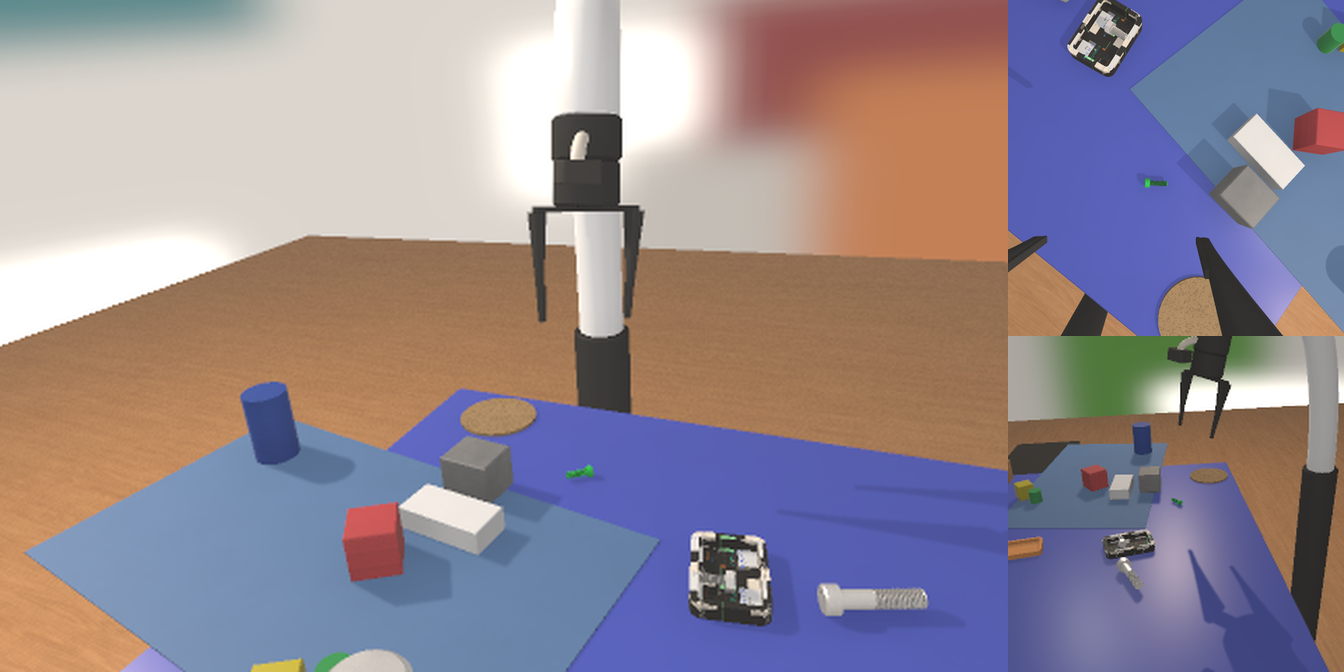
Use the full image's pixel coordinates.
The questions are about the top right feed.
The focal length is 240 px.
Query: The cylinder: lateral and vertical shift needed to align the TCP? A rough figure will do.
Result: Right: 26 cm; up: 21 cm.
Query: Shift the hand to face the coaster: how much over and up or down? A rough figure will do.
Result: Right: 5 cm; down: 16 cm.
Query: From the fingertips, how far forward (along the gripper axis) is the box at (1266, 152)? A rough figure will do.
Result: 18 cm.
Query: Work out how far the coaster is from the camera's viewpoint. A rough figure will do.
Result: 31 cm.
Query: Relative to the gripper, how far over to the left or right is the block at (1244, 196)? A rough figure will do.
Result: Right: 12 cm.
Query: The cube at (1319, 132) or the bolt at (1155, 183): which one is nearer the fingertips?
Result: The bolt.
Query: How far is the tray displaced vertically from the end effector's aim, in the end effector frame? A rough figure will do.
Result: Up: 20 cm.
